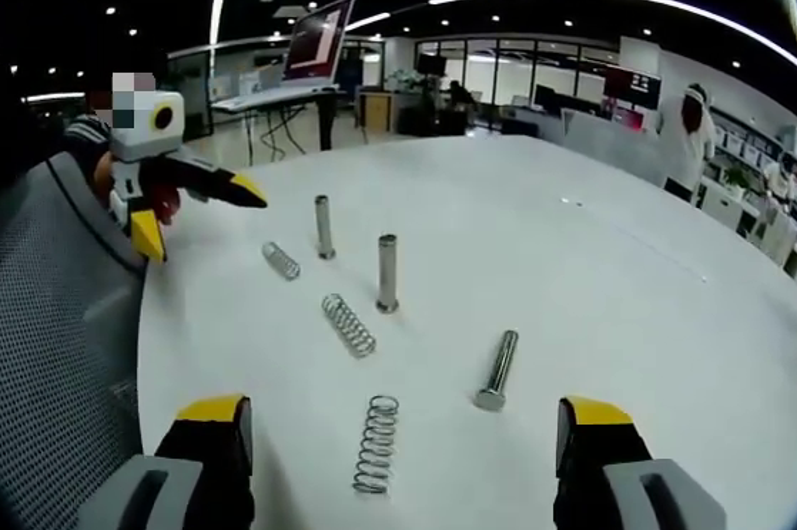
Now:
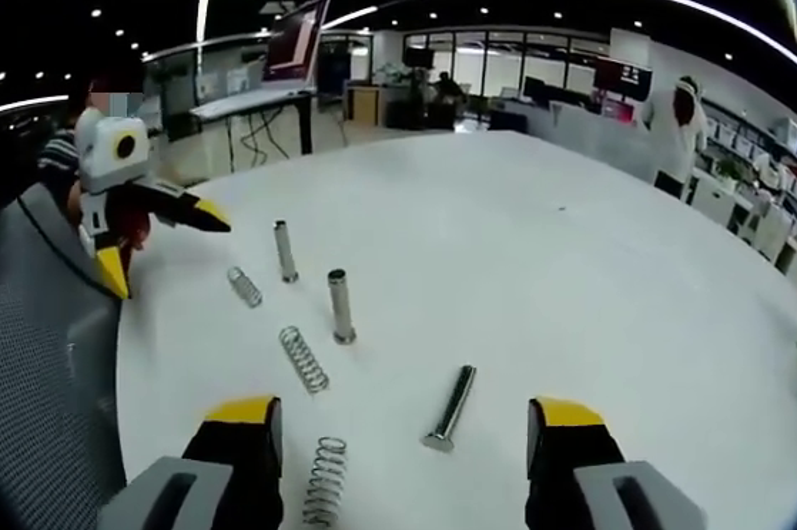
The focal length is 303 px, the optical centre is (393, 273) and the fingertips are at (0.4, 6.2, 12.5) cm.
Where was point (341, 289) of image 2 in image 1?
[390, 254]
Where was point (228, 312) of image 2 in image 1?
[264, 285]
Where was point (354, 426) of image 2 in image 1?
[403, 386]
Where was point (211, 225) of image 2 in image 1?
[247, 201]
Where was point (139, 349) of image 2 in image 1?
[165, 323]
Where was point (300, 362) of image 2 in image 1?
[344, 328]
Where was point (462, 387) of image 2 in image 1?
[507, 350]
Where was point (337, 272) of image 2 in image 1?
[388, 237]
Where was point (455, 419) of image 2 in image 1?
[504, 376]
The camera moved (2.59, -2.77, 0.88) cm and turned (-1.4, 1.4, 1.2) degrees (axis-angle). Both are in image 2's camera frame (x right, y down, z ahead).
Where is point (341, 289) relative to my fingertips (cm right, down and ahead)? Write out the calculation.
In image 1: (390, 254)
Lens distortion: small
With the camera's turn undone = (390, 254) rotated by (1.4, -1.4, -1.2) degrees = (382, 247)
Parallax in y = 247 - 289 = -42 px
Pixels from centre = 247 - 273 = -26 px
Depth = (focal length × move down - pixels from centre × move ahead) / parallax = (303 × (-2.77) - (-26) × 0.88) / (-42) = (-839.31 - (-22.88)) / (-42) = -816.43 / (-42) = 19.4 cm
Right of the camera = (x - centre x) × depth / focal length = (341 - 393) × 19.4 / 303 = -3.3 cm
Down from the camera = (y - centre y) × depth / focal length = (289 - 273) × 19.4 / 303 = 1.0 cm
Offset = (right, down, depth) - fingertips = (-3.3, 1.0, 19.4) - (0.4, 6.2, 12.5) = (-3.7, -5.2, 6.9) cm
If I closed now, would that point be between the fingertips? no
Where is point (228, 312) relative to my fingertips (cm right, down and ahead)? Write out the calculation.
In image 1: (264, 285)
Lens distortion: too large to triangulate
Estimated depth ≈ 23.4 cm
Right of the camera ≈ -14.3 cm
Down from the camera ≈ 3.4 cm
Offset = (right, down, depth) - fingertips = (-14.3, 3.4, 23.4) - (0.4, 6.2, 12.5) = (-14.7, -2.8, 10.9) cm
If I closed now, would that point be between the fingertips? no
